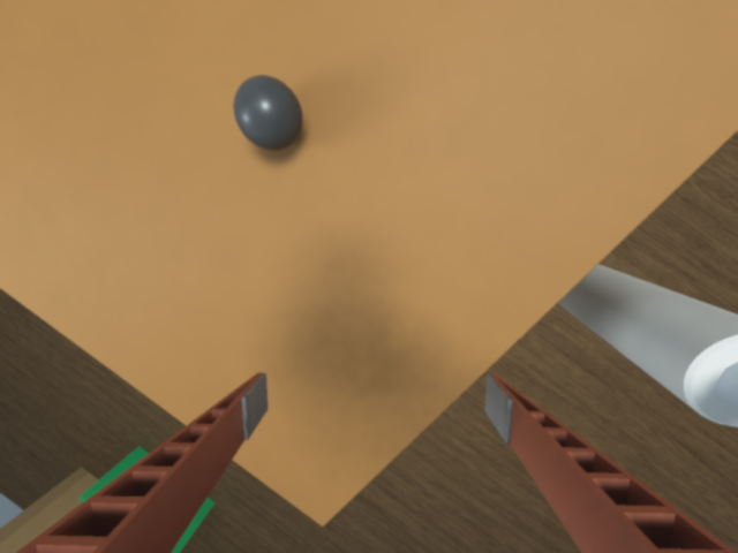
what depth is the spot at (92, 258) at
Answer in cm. 36.0 cm
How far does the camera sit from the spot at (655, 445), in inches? 47.1 in
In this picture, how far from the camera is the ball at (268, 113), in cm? 21.1 cm
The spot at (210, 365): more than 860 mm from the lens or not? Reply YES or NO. NO
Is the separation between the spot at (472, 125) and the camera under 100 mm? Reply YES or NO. NO
